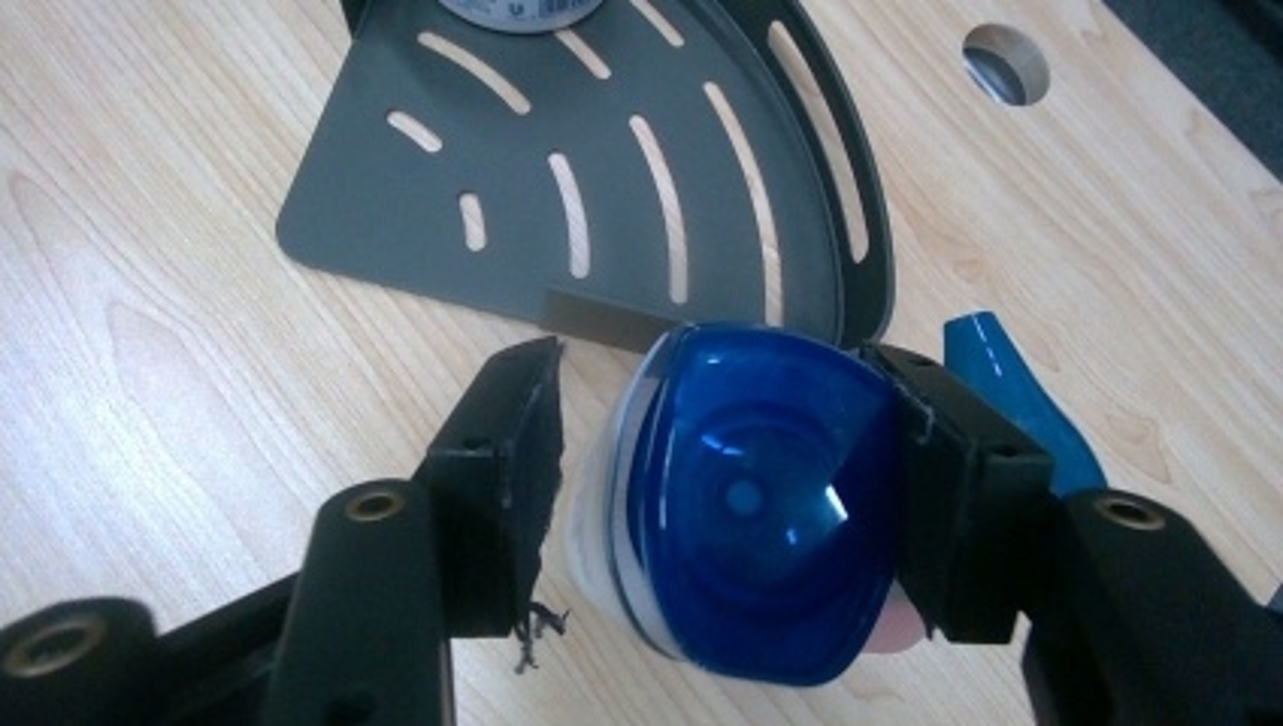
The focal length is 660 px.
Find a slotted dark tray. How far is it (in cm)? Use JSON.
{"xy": [370, 228], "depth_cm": 24.6}
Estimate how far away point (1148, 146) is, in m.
0.338
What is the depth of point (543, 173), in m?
0.268
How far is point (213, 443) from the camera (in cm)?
21.7
